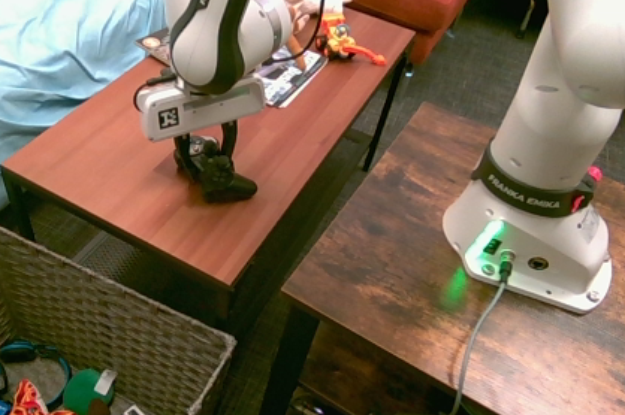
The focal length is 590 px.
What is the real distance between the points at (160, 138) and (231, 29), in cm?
26.5
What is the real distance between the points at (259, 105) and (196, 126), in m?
0.108
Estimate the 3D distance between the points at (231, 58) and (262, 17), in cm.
8.3
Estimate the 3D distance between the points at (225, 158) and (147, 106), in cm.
19.1
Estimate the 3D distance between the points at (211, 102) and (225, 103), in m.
0.022
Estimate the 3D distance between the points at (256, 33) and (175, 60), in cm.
16.5
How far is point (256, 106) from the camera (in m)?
0.926
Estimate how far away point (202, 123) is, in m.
0.900
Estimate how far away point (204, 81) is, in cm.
70.6
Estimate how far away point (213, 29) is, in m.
0.668
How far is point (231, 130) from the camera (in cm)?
94.1
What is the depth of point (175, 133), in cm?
88.9
